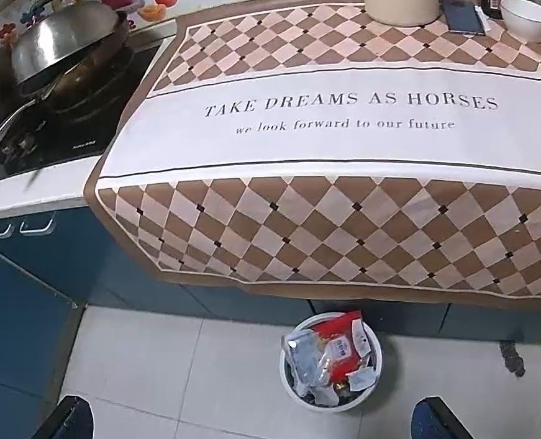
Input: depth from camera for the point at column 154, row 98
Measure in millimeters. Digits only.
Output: 728
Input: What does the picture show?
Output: A kitchen seen from above, with a brown and white patterned cloth over a surface, a stove with pans at the left, and a small bin on the tiled floor.
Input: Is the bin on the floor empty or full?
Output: Full of trash
